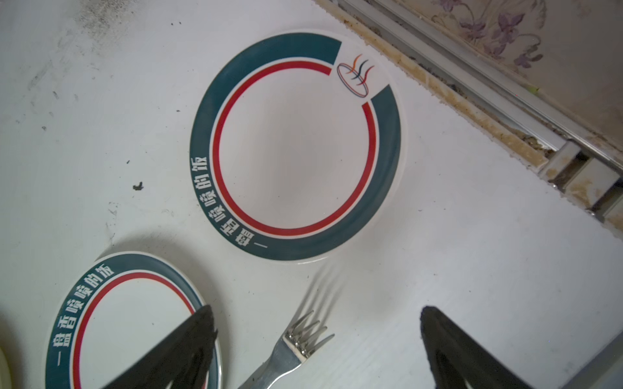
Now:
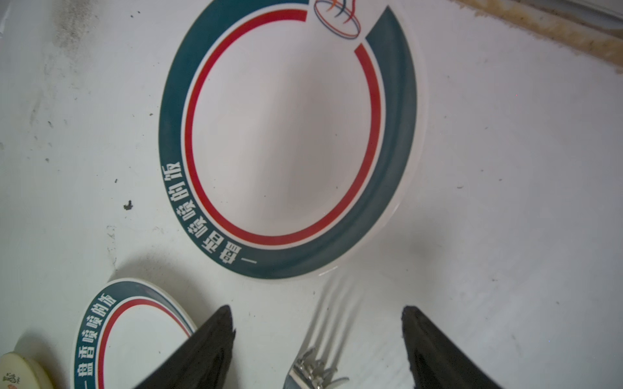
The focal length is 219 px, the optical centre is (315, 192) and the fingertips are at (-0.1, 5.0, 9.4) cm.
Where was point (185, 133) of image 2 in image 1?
[215, 135]
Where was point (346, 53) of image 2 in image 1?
[355, 106]
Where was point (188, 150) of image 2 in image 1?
[215, 149]
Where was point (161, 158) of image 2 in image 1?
[191, 150]
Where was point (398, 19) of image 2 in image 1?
[394, 95]
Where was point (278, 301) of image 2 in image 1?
[277, 282]
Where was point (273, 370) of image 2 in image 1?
[263, 339]
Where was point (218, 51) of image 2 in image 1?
[255, 77]
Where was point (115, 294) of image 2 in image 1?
[115, 265]
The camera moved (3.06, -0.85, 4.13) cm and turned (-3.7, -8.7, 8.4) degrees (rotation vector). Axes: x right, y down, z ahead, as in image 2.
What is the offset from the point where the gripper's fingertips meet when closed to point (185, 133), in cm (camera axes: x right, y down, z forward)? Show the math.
In image 1: (215, 135)
Lens distortion: small
Corrected for the turn = (215, 135) rotated by (3.7, 8.7, -8.4) degrees = (244, 136)
Shift in x = 244 - 185 = 59 px
Pixels from centre = 244 - 315 = -71 px
Depth = (focal length * move right - pixels from centre * move ahead) / shift = (219 * 3.06 - (-71) * 4.13) / 59 = (670.14 - (-293.23)) / 59 = 963.37 / 59 = 16.3 cm
Right of the camera: about -9.8 cm
Down from the camera: about -4.1 cm
From the fingertips = (right, down, depth) - fingertips = (-9.8, -4.1, 16.3) - (-0.1, 5.0, 9.4) = (-9.7, -9.1, 6.9) cm
Between the fingers? no
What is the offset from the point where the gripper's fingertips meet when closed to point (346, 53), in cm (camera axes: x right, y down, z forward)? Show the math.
In image 1: (355, 106)
Lens distortion: small
Corrected for the turn = (355, 106) rotated by (3.7, 8.7, -8.4) degrees = (377, 78)
Shift in x = 377 - 346 = 31 px
Pixels from centre = 377 - 315 = 62 px
Depth = (focal length * move right - pixels from centre * move ahead) / shift = (219 * 3.06 - 62 * 4.13) / 31 = (670.14 - 256.06) / 31 = 414.08 / 31 = 13.4 cm
Right of the camera: about 1.9 cm
Down from the camera: about -8.0 cm
From the fingertips = (right, down, depth) - fingertips = (1.9, -8.0, 13.4) - (-0.1, 5.0, 9.4) = (2.0, -13.0, 4.0) cm
Between the fingers? no
